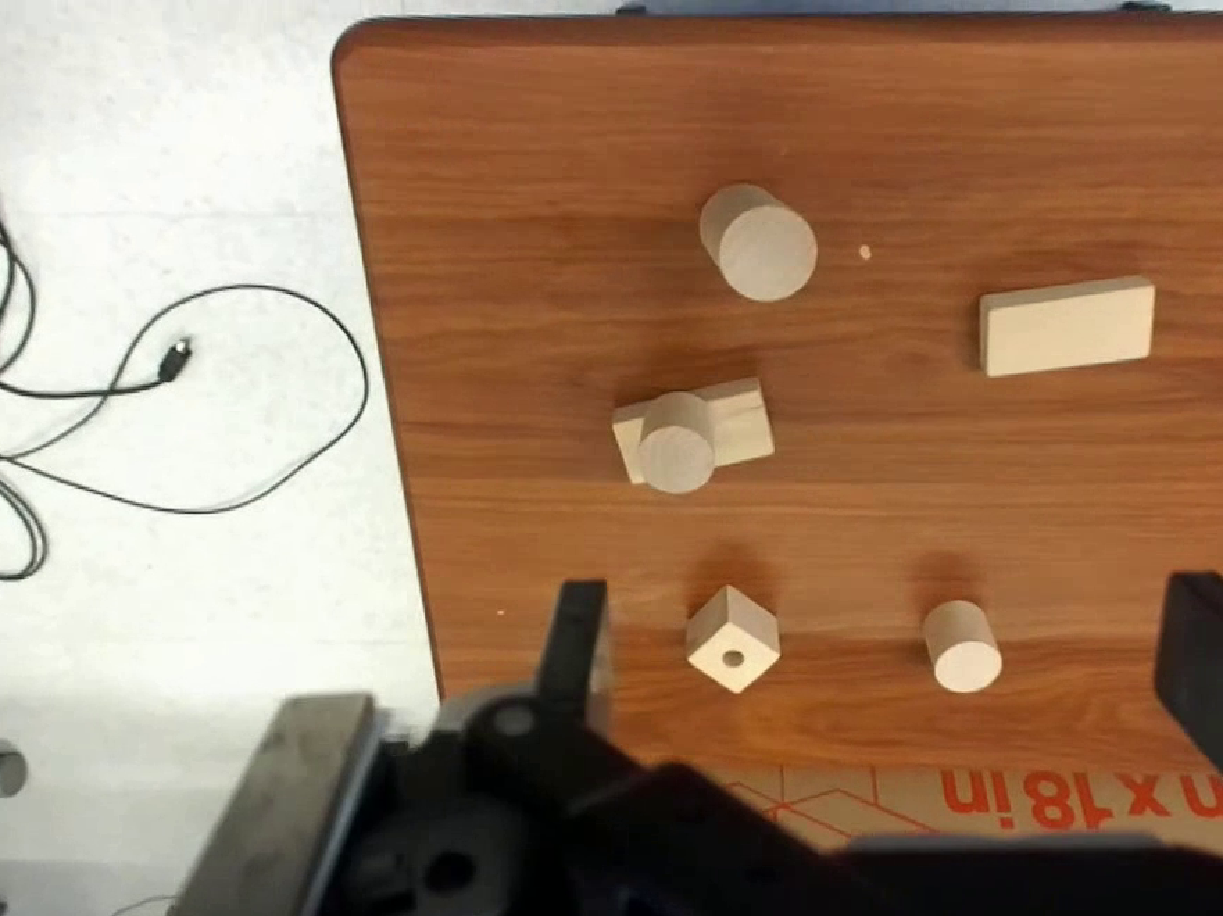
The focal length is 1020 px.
Question: Using screen coordinates where y increases downward, is the dy needed to move a cursor from the short cylinder at pixel <965, 647> to the tall cylinder at pixel <766, 249> positive or negative?
Answer: negative

Question: To keep the short cylinder at pixel <965, 647> from colliding with the flat block at pixel <740, 419>, which sideways direction in the image should it not be moved, left or right?
Answer: left

Question: If the short cylinder at pixel <965, 647> is towed to the right on screen, is it being pulled toward the flat block at pixel <740, 419>?
Answer: no

Question: If the rectangular block at pixel <1066, 328> were nudged slightly to the right in the image, would the gap between it and the tall cylinder at pixel <766, 249> in the photo shrink?
Answer: no

Question: If the wrist camera were aimed at the tall cylinder at pixel <766, 249>, which way should it pan to aim at the rectangular block at pixel <1066, 328>, right or left?
Answer: right

Question: If you swept your eyes up from the bottom edge of the picture, which of the tall cylinder at pixel <766, 249> or the short cylinder at pixel <965, 647> would you come to first?
Answer: the short cylinder

